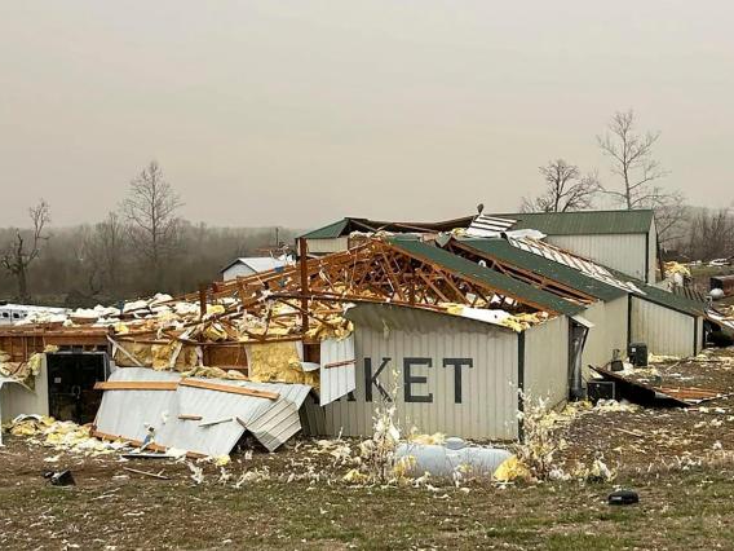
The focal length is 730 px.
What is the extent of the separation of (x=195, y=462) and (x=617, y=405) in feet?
33.7

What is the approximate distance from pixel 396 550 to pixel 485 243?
61.0 ft

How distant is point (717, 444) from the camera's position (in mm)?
13864

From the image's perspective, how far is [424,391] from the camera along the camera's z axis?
1578cm

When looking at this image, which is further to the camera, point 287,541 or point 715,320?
point 715,320

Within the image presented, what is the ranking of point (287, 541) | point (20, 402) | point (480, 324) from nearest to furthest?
point (287, 541)
point (480, 324)
point (20, 402)

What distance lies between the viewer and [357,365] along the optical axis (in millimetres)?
16218

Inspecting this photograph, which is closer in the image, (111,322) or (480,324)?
(480,324)

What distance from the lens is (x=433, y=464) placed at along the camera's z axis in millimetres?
11776

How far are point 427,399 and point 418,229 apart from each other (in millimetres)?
16160

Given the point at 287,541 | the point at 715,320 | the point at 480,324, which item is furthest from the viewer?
the point at 715,320

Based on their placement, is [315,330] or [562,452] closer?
[562,452]

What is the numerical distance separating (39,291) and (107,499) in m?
59.0

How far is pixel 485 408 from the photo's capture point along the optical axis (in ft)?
50.6

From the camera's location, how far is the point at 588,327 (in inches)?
765

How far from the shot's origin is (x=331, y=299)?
52.5 ft

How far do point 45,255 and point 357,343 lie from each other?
63488 mm

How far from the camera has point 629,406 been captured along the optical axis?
17892 mm

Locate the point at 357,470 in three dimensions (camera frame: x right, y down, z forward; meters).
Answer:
(-0.16, 3.22, 12.01)

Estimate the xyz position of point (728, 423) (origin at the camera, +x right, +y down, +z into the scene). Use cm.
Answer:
(779, 319, 1582)

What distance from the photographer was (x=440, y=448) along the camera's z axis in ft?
40.0

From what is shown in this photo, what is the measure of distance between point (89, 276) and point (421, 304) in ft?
180

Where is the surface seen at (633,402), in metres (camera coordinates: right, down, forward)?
(6.63, 3.17, 18.19)
